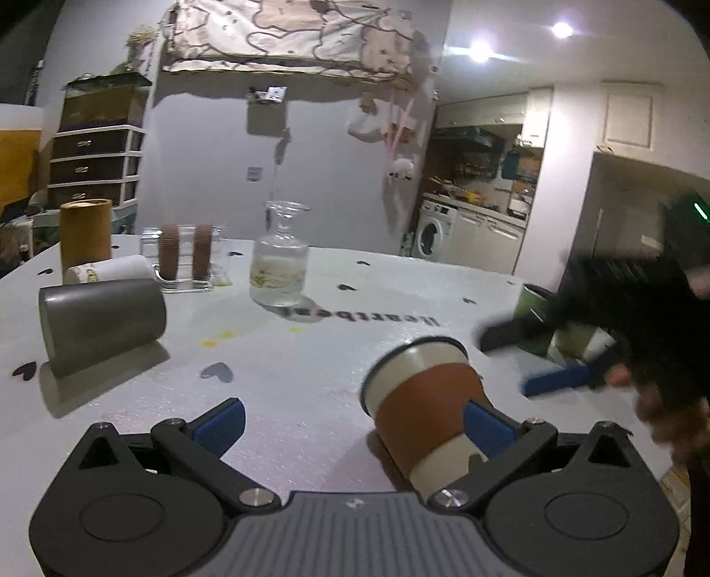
Which of the spot at (297, 422) and the spot at (367, 98) is the camera farther from?
The spot at (367, 98), I'd say.

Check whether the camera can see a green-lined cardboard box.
No.

Locate a grey cup and estimate the distance from the camera (millimetres).
(102, 315), 206 mm

Work out how far the spot at (510, 163) is from the camera's viewpoint.
Roughly 2593 mm from the viewpoint.

